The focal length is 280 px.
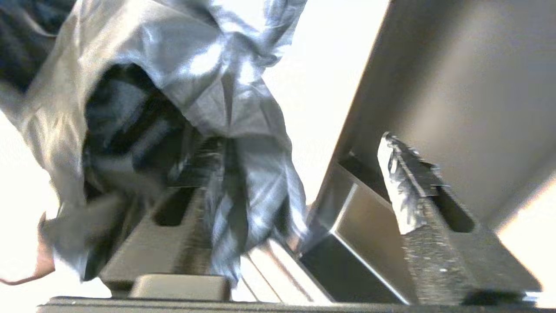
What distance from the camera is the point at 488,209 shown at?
0.353m

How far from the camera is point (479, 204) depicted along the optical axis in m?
0.359

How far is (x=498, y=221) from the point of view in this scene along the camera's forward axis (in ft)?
1.141
